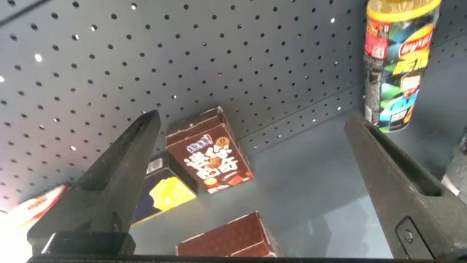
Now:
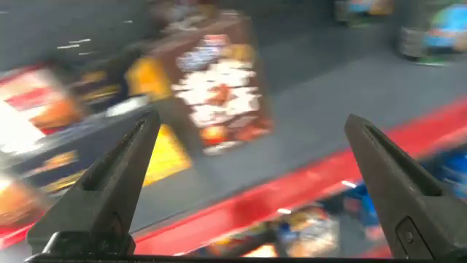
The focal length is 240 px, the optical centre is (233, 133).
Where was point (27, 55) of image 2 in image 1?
[49, 183]
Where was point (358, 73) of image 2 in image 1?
hidden
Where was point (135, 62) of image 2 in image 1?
[154, 184]
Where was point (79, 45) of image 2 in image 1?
hidden
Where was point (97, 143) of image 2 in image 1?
out of view
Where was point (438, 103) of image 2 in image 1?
out of view
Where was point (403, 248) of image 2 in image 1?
on the gripper
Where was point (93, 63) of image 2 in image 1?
hidden
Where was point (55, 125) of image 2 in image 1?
hidden
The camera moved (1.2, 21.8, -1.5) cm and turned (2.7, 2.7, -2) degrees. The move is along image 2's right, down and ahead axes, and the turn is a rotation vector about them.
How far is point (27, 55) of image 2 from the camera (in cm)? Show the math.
Same point in image 1: (49, 183)
Lens distortion: small
With the camera's turn undone = (49, 183) rotated by (-2.7, -2.7, 2) degrees = (26, 190)
Disparity in y = 190 - 55 = 135 px
Pixels from centre = 190 - 133 = 57 px
Depth = (focal length · move down - pixels from centre · move ahead) / disparity = (240 · 21.8 - 57 · (-1.5)) / 135 = (5232 - (-85.5)) / 135 = 5317.5 / 135 = 39.4 cm
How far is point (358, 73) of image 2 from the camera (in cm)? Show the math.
Same point in image 1: hidden, so can't triangulate
Estimated depth ≈ 35.2 cm
